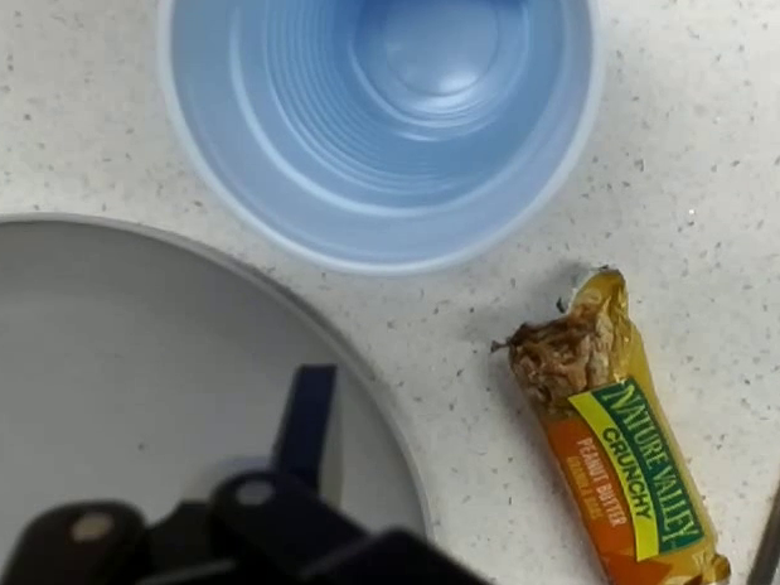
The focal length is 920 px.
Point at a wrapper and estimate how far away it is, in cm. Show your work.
Location: (577, 361)
Edges: (560, 465), (667, 425)
Apparent span = √((667 - 560)² + (465 - 425)²) = 114 px
Actual span ≈ 3.8 cm
Distance = focal length × actual span / apparent span = 920 × 3.8 / 114 = 30.7 cm
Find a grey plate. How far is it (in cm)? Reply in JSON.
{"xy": [45, 363], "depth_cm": 34.6}
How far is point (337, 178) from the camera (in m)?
0.236
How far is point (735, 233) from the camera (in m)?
0.306
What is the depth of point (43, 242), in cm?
32.5
